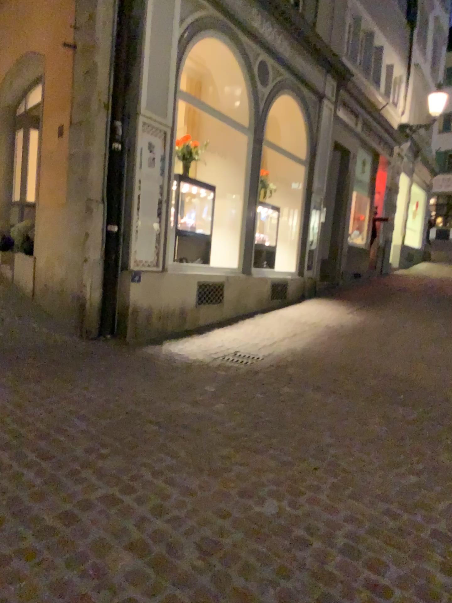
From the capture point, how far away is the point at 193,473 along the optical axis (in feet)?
8.14

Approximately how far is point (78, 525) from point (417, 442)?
86.0 inches

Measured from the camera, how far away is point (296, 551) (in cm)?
199

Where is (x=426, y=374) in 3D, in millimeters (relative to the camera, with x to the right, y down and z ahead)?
(1930, 764, 4750)

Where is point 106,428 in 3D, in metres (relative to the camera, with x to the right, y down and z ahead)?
(-0.69, 0.78, 2.88)

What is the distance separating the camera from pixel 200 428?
3.03 metres

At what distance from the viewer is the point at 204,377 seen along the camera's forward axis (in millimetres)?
4129

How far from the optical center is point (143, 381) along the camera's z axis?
3.83 m

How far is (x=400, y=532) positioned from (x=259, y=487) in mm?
664

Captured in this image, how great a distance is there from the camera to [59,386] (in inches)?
137

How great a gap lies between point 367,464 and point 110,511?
1482 mm

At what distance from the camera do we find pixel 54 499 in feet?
6.98

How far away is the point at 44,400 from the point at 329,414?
6.34 ft

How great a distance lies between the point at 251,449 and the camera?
2.82 meters

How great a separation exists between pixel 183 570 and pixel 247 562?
0.82 ft

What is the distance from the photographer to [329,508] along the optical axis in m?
2.32

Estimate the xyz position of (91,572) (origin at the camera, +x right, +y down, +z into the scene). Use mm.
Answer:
(-465, 967, 1725)
